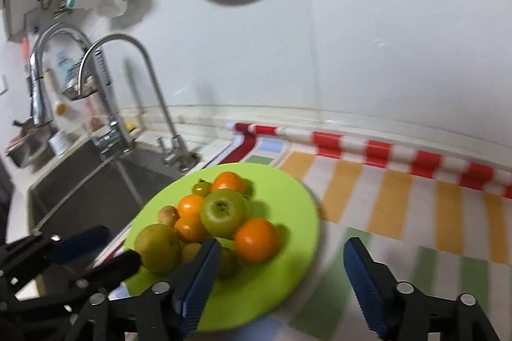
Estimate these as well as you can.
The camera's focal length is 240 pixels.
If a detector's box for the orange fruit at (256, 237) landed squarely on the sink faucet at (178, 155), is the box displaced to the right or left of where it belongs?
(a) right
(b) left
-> b
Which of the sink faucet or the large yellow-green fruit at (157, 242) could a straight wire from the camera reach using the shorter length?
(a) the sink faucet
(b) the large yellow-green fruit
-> b
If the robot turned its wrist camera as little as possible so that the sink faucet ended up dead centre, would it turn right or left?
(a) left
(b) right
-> a
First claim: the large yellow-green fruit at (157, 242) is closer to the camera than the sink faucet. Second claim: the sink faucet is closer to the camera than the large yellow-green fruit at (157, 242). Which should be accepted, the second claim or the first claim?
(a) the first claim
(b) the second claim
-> a
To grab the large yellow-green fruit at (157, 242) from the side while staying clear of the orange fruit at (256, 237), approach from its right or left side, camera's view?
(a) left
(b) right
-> a
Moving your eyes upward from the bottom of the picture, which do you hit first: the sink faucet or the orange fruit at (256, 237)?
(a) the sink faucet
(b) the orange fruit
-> b
